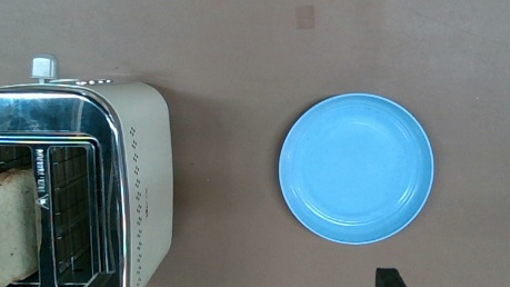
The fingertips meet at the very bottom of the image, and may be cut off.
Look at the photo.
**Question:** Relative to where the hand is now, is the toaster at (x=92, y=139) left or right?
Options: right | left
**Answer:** left

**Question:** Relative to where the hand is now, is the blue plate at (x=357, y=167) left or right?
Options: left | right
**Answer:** right

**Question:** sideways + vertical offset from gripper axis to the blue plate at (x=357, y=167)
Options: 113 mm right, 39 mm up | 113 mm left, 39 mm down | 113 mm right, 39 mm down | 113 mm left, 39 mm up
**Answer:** 113 mm right, 39 mm down

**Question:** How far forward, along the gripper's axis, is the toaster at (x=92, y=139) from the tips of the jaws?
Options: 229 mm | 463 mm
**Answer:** 229 mm

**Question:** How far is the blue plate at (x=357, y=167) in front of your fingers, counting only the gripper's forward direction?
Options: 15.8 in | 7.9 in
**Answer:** 15.8 in

